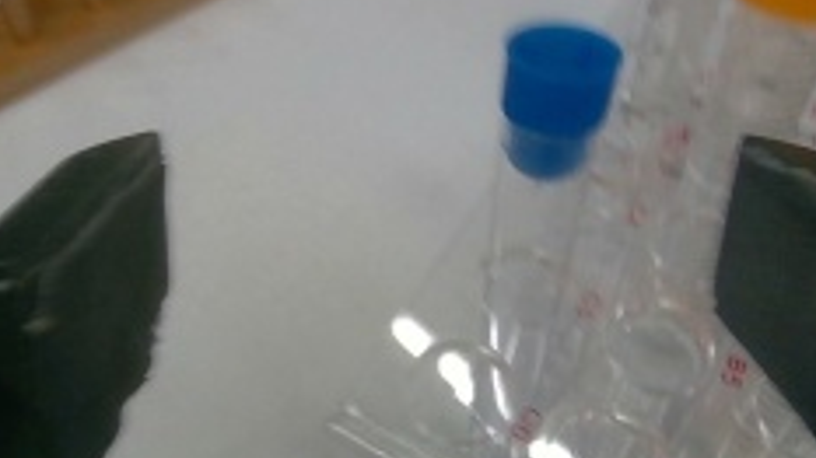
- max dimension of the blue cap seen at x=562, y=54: 0.02 meters
